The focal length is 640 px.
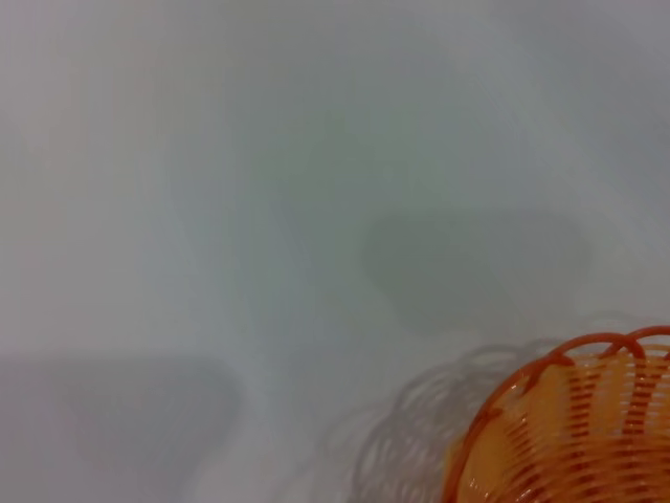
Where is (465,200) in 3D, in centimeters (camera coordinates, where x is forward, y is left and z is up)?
(31.0, -6.7, 2.6)

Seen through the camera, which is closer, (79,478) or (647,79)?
(79,478)

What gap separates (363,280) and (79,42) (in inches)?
7.29

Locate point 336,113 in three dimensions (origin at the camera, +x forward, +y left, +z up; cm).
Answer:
(32.3, -0.4, 7.1)

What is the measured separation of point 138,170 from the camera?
0.29 meters

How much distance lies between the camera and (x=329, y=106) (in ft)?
1.06

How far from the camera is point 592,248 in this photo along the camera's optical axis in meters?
0.32

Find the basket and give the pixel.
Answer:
(571,436)

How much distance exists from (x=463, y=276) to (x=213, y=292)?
4.49 inches

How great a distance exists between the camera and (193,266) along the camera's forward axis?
0.28m

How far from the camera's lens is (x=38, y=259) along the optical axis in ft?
0.88

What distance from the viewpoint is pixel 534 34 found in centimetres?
37.3

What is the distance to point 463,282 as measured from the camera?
0.29m

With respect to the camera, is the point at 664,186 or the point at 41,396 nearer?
the point at 41,396

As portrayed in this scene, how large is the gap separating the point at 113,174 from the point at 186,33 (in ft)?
0.30

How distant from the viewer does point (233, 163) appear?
302 millimetres

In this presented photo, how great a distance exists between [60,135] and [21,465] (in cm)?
14.6
